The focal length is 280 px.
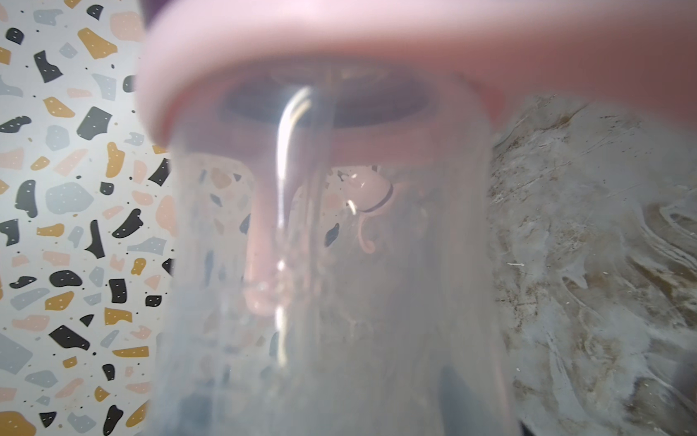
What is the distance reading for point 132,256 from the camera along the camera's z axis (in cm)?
47.7

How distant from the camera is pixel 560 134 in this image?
414 millimetres

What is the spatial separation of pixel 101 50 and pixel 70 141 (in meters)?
0.155

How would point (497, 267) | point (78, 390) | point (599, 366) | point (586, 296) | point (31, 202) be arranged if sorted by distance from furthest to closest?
1. point (78, 390)
2. point (31, 202)
3. point (497, 267)
4. point (586, 296)
5. point (599, 366)

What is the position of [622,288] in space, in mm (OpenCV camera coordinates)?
(247, 60, 271)

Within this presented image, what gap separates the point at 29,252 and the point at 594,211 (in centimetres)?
78.4

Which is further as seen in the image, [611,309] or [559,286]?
[559,286]

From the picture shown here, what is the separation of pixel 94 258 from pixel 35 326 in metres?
0.126

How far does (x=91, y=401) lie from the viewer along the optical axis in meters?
0.448

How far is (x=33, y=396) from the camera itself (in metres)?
0.406

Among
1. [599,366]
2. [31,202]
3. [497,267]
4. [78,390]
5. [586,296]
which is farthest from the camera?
[78,390]

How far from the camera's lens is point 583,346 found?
264 millimetres

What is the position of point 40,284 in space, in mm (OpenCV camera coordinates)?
(-502, 101, 409)

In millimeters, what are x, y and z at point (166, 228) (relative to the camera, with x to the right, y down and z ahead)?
(-350, 19, 505)

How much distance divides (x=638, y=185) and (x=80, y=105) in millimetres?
771

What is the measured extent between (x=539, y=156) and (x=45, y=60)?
768 mm

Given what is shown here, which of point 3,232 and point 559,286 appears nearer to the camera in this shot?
point 559,286

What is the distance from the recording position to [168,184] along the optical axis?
1.656 feet

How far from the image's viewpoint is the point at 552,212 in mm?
355

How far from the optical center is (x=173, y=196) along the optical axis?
50.8cm

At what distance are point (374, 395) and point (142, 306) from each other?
1.507 ft

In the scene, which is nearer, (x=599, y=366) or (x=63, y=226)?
(x=599, y=366)

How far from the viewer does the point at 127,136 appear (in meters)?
0.466
